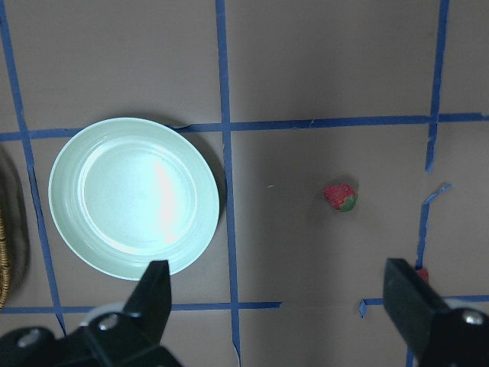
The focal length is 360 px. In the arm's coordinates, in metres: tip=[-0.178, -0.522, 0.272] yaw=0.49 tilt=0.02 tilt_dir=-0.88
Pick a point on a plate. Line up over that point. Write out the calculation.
Plate: at (134, 198)
Where the gripper would land: (264, 163)
Offset right in the picture ≈ -0.156 m
Offset up in the picture ≈ -0.042 m
Picture right, in the arm's axes = (cos(yaw), sin(yaw)) = (cos(0.49), sin(0.49)) = (0.882, 0.471)
Picture up, in the arm's axes = (-sin(yaw), cos(yaw)) = (-0.471, 0.882)
Move = offset right × picture right + offset up × picture up = -0.156 × (0.882, 0.471) + (-0.042) × (-0.471, 0.882) = (-0.118, -0.111) m
Goal = tip + move = (-0.178, -0.522) + (-0.118, -0.111) = (-0.296, -0.633) m
Distance to move = √((-0.118)² + (-0.111)²) = 0.162 m
Already lined up (within 0.02 m)? 0.162 ≥ 0.02, so no
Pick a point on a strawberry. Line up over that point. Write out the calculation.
Strawberry: at (340, 195)
Where the gripper would land: (264, 163)
Offset right in the picture ≈ 0.086 m
Offset up in the picture ≈ -0.034 m
Picture right, in the arm's axes = (cos(yaw), sin(yaw)) = (cos(0.49), sin(0.49)) = (0.882, 0.471)
Picture up, in the arm's axes = (-sin(yaw), cos(yaw)) = (-0.471, 0.882)
Move = offset right × picture right + offset up × picture up = 0.086 × (0.882, 0.471) + (-0.034) × (-0.471, 0.882) = (0.092, 0.011) m
Goal = tip + move = (-0.178, -0.522) + (0.092, 0.011) = (-0.086, -0.511) m
Distance to move = √(0.092² + 0.011²) = 0.093 m
Already lined up (within 0.02 m)? 0.093 ≥ 0.02, so no
